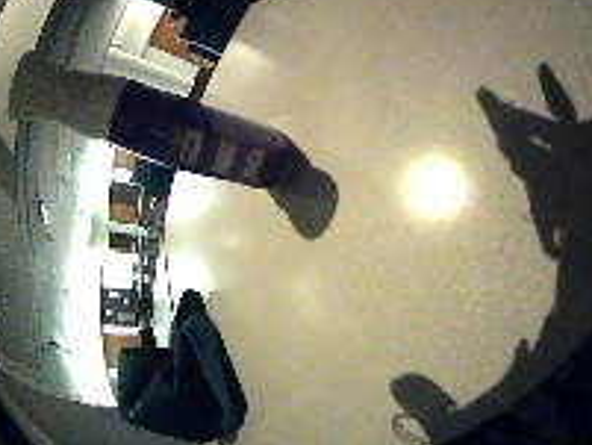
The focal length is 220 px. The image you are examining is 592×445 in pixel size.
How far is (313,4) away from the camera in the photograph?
202mm

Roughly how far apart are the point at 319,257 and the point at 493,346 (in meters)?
0.117

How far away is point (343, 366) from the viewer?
0.135 metres

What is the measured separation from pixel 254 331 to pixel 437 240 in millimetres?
201

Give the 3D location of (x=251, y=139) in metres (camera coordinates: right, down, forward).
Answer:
(-0.035, -0.061, 0.160)

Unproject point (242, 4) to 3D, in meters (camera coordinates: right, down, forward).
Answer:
(-0.530, -1.656, 1.220)

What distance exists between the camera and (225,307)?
0.935ft

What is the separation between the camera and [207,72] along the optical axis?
3.653 meters

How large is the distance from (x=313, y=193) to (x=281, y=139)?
6.1 centimetres

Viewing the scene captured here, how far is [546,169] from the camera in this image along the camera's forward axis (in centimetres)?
5.2

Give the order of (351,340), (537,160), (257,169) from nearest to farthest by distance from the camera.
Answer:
(537,160)
(351,340)
(257,169)

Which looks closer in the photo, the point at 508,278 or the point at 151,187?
the point at 508,278

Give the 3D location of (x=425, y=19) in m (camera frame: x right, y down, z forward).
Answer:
(0.082, -0.138, 0.092)

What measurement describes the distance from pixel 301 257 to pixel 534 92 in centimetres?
18.0

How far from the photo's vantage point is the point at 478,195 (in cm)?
7.8

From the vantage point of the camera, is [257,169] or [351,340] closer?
[351,340]

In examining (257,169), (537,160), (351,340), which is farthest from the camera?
(257,169)

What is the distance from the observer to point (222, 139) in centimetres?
14.3

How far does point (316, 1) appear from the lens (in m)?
0.198

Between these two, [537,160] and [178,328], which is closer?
[537,160]

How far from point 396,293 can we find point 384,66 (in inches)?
5.81

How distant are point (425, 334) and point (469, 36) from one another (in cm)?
17.1

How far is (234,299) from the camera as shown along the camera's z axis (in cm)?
26.3
